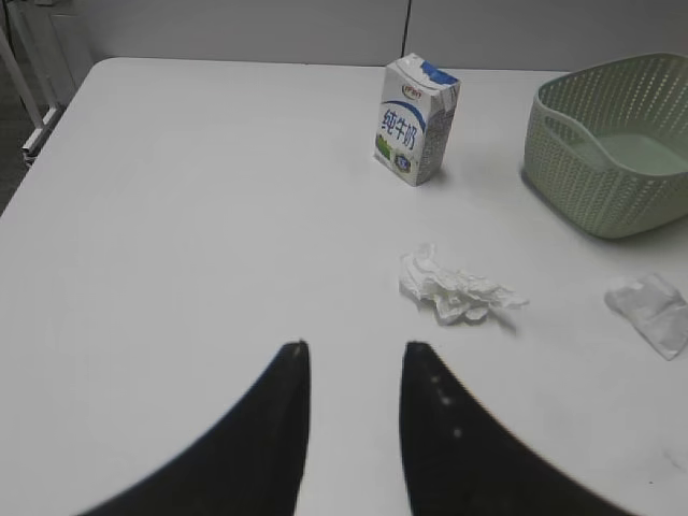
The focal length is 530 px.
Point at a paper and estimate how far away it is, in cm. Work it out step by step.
Location: (459, 295)
Endpoints: (439, 323), (468, 273)
Size in pixels = √((468 − 439)² + (323 − 273)²) = 58 px
Physical size ≈ 4.5 cm
Depth = focal length × physical size / size in pixels = 530 × 4.5 / 58 = 41.1 cm
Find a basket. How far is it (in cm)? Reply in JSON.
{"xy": [607, 128], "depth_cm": 58.8}
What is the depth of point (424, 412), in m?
0.09
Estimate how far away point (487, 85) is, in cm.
66.2
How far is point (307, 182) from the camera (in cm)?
51.2
